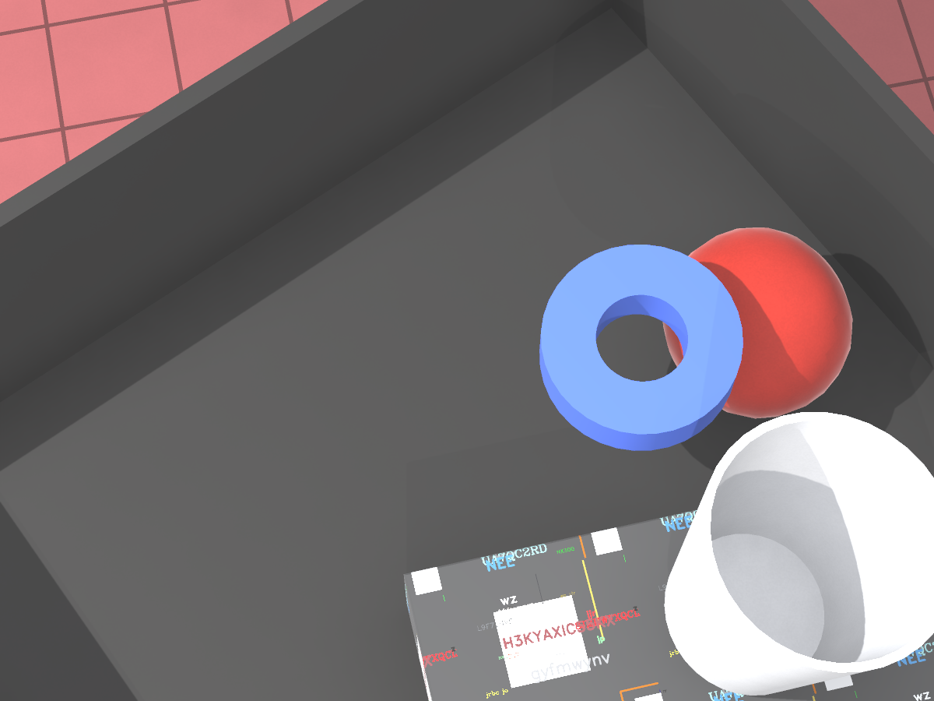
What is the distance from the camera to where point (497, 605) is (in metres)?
0.788

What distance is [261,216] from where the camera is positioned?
34.49 inches

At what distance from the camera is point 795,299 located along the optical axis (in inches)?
31.47

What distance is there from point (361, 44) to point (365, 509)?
0.172 metres

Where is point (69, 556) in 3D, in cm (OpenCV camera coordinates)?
(-14.8, 7.6, 83.5)

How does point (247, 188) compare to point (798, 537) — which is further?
point (247, 188)

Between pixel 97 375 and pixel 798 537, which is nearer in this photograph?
pixel 798 537

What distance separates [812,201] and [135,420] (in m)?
0.273

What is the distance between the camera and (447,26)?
2.786ft

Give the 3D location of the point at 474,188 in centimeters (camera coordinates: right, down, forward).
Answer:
(0.3, -6.4, 89.5)

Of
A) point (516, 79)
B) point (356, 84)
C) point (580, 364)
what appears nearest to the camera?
point (580, 364)

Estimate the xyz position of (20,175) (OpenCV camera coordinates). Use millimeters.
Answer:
(-179, -70, 902)

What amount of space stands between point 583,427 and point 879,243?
14.4 cm

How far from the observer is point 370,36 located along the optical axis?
81.8 centimetres

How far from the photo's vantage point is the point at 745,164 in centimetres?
89.9

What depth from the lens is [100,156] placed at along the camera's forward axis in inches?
30.29

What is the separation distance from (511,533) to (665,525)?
0.217 feet

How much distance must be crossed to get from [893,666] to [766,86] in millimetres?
222

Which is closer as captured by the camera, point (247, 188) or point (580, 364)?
point (580, 364)

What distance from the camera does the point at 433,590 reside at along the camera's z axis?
2.593 feet

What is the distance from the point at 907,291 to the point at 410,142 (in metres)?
0.207

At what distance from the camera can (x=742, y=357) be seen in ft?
2.629

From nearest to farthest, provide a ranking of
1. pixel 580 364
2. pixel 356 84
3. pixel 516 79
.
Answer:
1. pixel 580 364
2. pixel 356 84
3. pixel 516 79
